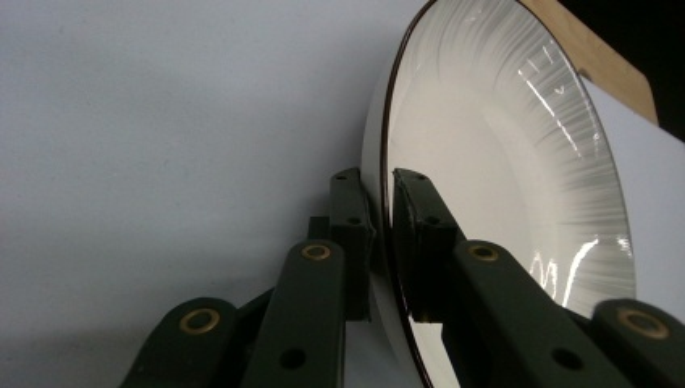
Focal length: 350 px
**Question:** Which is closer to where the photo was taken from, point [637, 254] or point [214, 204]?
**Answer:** point [214, 204]

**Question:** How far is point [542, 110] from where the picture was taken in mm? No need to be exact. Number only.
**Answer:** 182

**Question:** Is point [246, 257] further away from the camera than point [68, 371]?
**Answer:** Yes.

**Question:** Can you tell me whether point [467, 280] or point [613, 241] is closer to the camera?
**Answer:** point [467, 280]

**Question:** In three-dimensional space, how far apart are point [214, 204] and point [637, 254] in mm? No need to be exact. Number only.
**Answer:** 328

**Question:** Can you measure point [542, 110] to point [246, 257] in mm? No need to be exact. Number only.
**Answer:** 169

